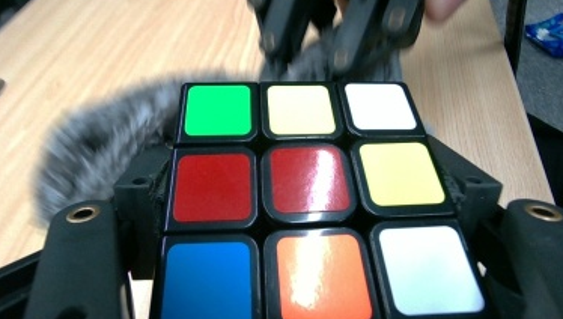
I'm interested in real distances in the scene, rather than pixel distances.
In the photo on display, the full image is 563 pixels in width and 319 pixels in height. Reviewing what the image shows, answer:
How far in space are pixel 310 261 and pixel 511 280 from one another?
36mm

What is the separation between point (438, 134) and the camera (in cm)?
22.4

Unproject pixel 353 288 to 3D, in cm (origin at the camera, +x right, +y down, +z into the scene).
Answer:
(1.4, 2.5, 6.3)

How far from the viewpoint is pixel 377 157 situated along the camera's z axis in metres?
0.08

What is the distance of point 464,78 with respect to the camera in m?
0.25

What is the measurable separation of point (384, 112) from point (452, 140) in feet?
0.51

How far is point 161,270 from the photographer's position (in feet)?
0.21

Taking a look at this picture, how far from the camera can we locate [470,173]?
0.259 feet

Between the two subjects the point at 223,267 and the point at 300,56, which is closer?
the point at 223,267

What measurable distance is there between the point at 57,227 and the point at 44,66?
39.3 centimetres

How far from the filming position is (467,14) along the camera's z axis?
29.3 centimetres

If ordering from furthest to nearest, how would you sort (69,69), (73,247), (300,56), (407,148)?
(69,69) → (300,56) → (407,148) → (73,247)

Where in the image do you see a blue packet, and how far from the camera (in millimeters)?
(559, 35), 1121 millimeters

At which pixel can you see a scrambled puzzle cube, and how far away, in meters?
(310, 203), 0.074 meters

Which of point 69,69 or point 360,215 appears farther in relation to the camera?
point 69,69

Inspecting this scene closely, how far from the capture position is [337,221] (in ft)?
0.24

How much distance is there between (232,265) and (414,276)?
0.04 metres

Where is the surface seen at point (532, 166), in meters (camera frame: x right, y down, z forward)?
(0.150, 0.004, 0.201)

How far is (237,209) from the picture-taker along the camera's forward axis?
7.2cm

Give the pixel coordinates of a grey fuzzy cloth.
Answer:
[91, 151]
